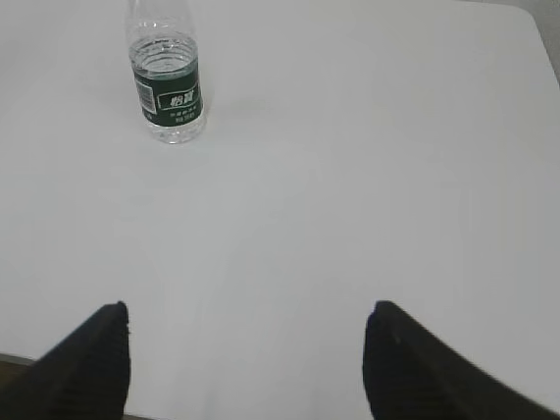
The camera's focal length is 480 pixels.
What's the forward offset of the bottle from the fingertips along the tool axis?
32.8 cm
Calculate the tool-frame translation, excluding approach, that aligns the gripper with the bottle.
6.0 cm to the left, then 1.5 cm up
